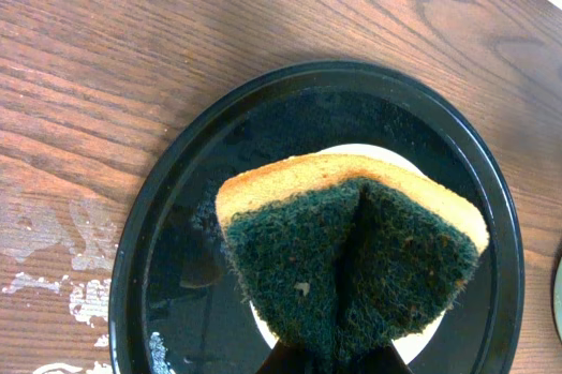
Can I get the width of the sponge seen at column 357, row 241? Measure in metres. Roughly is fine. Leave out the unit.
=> 0.05
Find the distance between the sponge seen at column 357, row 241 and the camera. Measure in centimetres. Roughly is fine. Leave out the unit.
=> 7
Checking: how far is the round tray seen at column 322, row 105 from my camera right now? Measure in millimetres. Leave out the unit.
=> 287
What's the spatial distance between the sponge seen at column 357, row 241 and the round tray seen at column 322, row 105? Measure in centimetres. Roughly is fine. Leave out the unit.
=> 23
